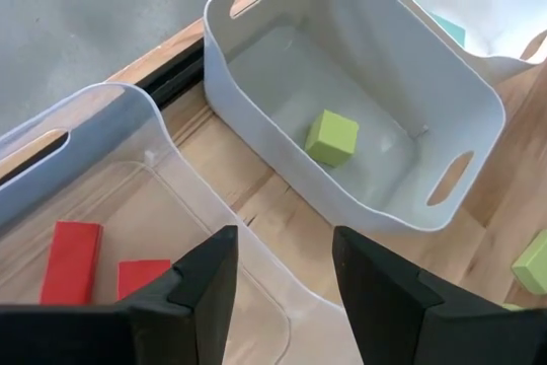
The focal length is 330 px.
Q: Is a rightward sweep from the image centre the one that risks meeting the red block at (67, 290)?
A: no
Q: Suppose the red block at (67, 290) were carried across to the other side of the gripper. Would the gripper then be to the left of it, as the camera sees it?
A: yes
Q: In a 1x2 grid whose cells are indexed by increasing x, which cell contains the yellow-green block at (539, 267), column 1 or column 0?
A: column 1
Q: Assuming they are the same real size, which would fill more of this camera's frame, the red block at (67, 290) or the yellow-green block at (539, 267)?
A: the red block
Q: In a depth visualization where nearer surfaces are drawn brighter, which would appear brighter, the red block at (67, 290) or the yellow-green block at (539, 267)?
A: the red block
